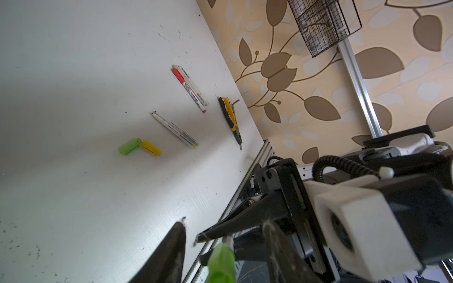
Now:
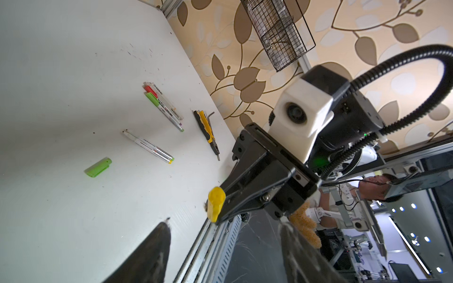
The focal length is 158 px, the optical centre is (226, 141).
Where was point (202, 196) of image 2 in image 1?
[223, 184]
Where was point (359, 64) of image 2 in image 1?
[416, 49]
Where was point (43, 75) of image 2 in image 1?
[82, 53]
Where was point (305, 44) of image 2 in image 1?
[348, 26]
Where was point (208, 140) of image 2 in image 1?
[231, 128]
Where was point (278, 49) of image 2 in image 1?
[317, 31]
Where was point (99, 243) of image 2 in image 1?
[129, 218]
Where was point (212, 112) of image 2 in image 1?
[237, 100]
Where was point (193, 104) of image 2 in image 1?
[218, 90]
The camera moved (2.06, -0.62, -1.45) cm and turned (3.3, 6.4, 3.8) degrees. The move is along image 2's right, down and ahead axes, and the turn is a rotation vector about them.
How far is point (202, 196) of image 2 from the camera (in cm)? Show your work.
Same point in image 1: (223, 184)
Lens distortion: small
With the camera's turn undone = (223, 184) rotated by (-3.3, -6.4, -3.8) degrees = (208, 195)
Parallax in x = 208 − 202 = 6 px, too small to triangulate
Estimated depth ≈ 47.2 cm
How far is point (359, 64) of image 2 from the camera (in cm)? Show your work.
Same point in image 1: (416, 49)
Lens distortion: small, but non-square pixels can throw off triangulation
Estimated depth ≈ 58.4 cm
